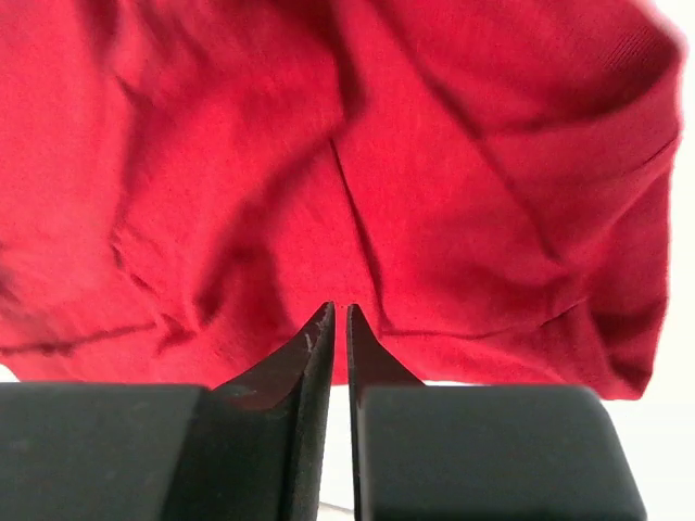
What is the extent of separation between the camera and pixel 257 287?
20.0 cm

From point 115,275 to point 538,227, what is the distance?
0.25 metres

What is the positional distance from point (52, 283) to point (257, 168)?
0.825ft

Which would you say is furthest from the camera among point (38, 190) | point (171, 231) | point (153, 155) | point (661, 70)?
point (38, 190)

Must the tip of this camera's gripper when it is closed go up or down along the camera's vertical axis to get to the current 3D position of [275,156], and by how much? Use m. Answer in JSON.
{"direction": "up", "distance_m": 0.056}

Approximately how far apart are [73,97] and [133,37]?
0.193ft

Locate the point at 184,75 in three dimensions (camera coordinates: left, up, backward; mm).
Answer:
(66, 70, -162)

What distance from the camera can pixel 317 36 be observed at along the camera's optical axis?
135 millimetres

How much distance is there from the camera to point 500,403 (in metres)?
0.03

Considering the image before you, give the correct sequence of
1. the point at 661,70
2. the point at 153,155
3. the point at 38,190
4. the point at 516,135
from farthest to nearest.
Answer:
1. the point at 38,190
2. the point at 153,155
3. the point at 516,135
4. the point at 661,70

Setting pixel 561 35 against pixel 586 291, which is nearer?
pixel 561 35

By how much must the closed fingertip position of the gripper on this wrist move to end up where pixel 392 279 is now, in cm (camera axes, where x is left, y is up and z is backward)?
(-2.0, 1.0, -2.6)

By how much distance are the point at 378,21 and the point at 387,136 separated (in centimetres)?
3.4

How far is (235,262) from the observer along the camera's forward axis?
19.2 centimetres

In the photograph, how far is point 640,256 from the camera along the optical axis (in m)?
0.13

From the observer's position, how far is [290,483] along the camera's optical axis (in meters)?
0.08

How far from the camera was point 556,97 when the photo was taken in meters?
0.12

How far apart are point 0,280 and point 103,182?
21.9cm

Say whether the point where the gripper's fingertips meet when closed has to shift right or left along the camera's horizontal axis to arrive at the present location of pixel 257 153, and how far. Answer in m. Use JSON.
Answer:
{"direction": "left", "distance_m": 0.031}

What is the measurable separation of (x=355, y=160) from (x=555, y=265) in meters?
0.08

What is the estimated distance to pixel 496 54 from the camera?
0.12 metres

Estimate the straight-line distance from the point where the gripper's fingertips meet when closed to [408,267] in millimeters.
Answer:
36

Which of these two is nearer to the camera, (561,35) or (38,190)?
(561,35)

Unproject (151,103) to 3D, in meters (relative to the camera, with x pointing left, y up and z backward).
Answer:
(0.086, 0.064, -0.176)

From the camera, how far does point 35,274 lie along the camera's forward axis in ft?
1.05

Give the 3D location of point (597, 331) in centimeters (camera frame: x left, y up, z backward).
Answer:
(-8.3, -2.6, -14.6)

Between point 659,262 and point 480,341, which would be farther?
point 480,341
